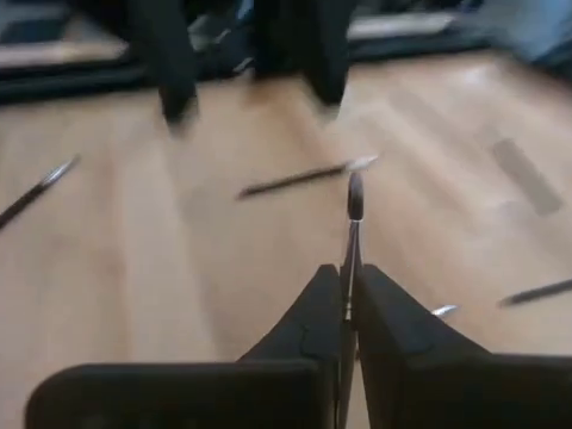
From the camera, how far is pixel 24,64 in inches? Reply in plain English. Looks like 17.5 inches.
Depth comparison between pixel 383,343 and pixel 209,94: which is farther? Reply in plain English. Looks like pixel 209,94.
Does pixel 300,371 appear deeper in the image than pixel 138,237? No.
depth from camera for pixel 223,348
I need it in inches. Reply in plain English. 8.8 inches from the camera.
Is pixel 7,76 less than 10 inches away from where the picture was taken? No.
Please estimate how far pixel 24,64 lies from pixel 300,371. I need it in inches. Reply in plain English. ~21.0 inches
